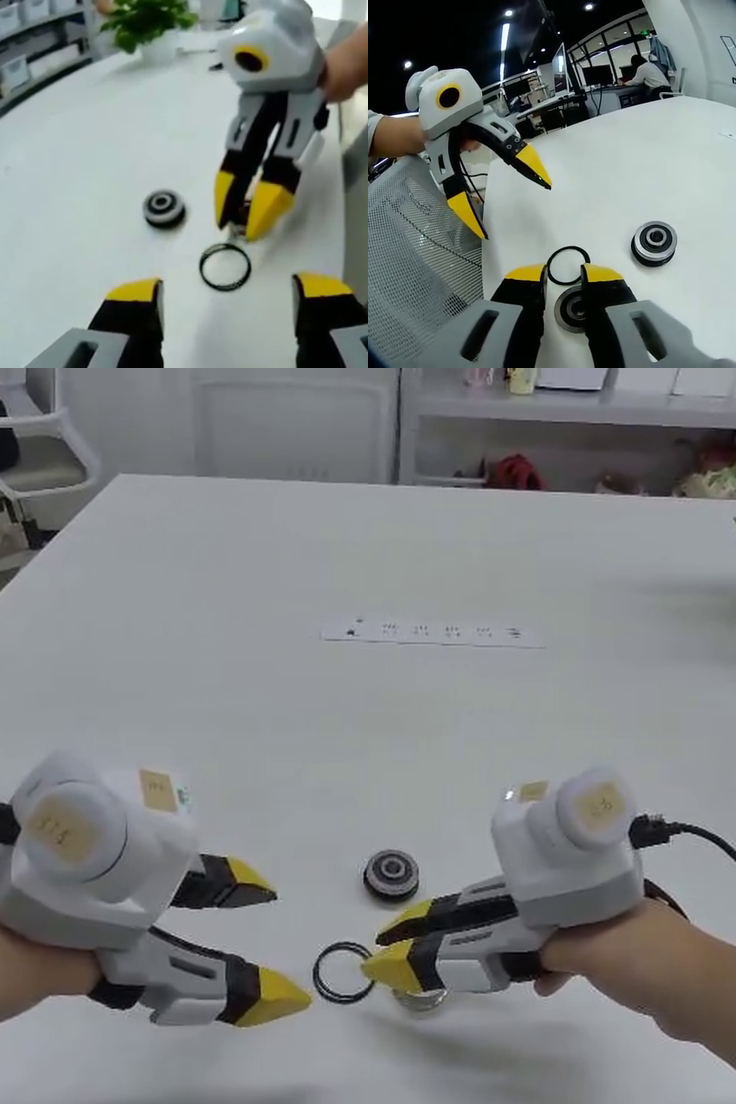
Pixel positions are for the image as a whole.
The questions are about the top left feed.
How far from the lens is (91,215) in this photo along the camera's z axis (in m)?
0.258

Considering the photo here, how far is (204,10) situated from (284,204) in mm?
5225

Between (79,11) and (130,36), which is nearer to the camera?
(130,36)

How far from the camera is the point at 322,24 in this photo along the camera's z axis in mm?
3078

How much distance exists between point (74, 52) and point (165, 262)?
2.747 meters

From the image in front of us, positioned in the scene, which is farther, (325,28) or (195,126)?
(325,28)

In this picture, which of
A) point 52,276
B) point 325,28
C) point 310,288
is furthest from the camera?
point 325,28

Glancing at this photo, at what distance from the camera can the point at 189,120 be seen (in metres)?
0.391

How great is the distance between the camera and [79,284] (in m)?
0.193

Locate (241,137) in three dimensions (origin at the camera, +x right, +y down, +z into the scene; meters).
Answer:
(0.050, -0.041, 0.195)

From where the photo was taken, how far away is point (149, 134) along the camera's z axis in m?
0.373

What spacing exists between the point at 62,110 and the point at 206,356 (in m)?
0.658

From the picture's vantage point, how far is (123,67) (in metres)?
0.854

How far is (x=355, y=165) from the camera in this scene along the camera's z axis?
0.829ft

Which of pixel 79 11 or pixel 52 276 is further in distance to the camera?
pixel 79 11

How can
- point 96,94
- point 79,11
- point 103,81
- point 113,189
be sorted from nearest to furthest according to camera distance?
point 113,189 → point 96,94 → point 103,81 → point 79,11

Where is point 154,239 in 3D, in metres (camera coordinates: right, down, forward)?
(-0.030, 0.055, 0.223)

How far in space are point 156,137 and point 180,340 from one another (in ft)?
0.968

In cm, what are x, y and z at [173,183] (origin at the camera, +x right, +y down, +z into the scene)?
(-1.2, -0.1, 27.9)

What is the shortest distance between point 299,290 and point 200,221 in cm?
15.0

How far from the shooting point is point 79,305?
178mm

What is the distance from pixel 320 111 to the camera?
0.470 feet

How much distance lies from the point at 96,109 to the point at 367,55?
548mm
